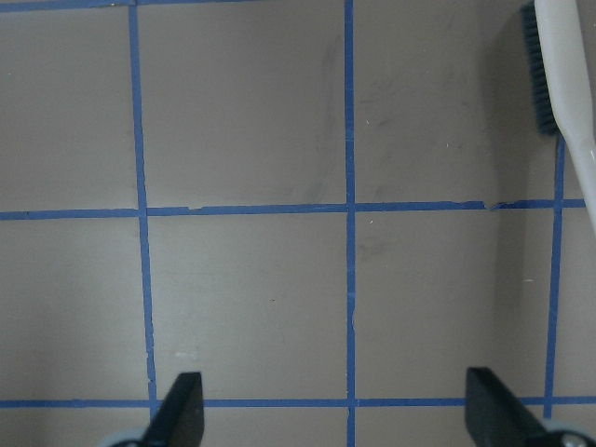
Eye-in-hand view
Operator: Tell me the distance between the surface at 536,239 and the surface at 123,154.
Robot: About 49.3 cm.
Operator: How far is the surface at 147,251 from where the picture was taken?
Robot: Roughly 51.5 cm from the viewpoint.
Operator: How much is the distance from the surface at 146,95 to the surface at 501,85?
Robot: 40.2 cm or so.
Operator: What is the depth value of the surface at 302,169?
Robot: Its depth is about 49.9 cm.
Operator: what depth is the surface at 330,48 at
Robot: It's 48.3 cm away.
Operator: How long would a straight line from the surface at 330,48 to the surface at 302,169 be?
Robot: It's about 13.9 cm.
